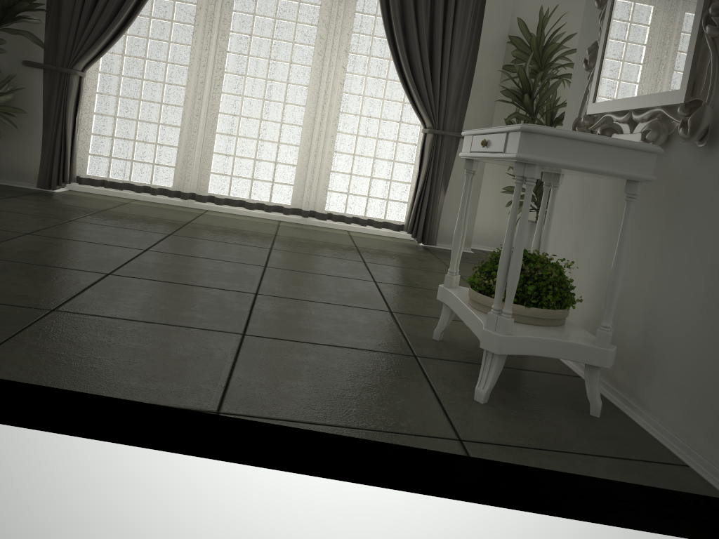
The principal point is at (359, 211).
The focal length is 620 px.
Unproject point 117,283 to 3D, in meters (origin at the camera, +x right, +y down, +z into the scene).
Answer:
(-0.96, 0.29, 2.45)

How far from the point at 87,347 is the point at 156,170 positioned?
3286 mm

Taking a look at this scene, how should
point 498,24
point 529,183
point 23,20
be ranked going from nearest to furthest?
point 529,183, point 23,20, point 498,24

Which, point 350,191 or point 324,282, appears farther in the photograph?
point 350,191

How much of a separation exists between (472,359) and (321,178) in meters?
3.05

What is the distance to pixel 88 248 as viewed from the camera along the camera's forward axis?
3003mm

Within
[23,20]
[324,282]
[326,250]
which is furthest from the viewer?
[23,20]

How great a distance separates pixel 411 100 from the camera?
481cm

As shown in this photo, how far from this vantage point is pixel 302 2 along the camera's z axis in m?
4.82

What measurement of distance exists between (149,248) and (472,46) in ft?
9.78

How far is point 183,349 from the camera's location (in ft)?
6.00

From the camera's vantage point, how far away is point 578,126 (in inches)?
96.7

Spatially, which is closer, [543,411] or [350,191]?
[543,411]

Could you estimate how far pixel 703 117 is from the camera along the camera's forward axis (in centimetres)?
167

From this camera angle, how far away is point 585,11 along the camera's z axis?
2.67 metres

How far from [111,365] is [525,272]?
1238 millimetres

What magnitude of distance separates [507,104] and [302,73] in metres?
1.82

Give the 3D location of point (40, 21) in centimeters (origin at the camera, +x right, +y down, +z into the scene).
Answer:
(-239, -142, 464)

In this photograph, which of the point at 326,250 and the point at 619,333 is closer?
the point at 619,333

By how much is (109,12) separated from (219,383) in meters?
3.75

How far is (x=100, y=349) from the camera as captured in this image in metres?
1.73

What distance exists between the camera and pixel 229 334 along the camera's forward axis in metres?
2.04

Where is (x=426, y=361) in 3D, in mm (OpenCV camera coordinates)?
(225, 507, 2083)
